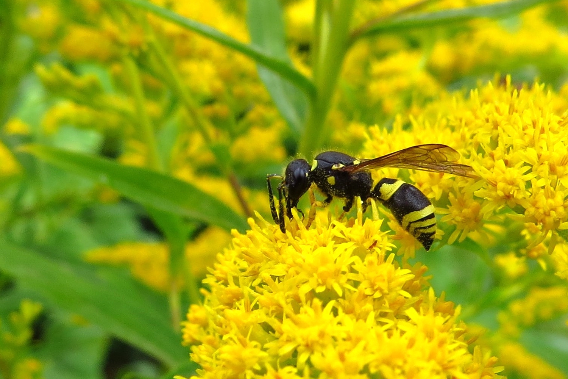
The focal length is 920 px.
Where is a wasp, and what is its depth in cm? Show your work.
Pixel: (362, 186)
Edges: (268, 186), (476, 176)
Span in the image = sqrt((476 - 268)**2 + (186 - 176)**2) = 208 px
True span ~ 1.4 cm
Depth = focal length * true span / span in the image = 920 * 1.4 / 208 = 6.2 cm
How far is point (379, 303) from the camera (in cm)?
5.3
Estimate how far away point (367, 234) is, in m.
0.056
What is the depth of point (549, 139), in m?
0.057
